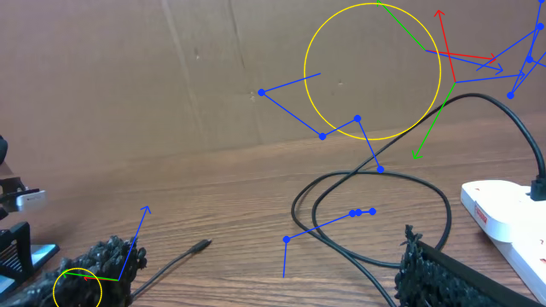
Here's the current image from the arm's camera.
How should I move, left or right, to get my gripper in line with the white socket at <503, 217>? right
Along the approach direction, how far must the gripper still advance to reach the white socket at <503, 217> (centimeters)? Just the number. 14.4
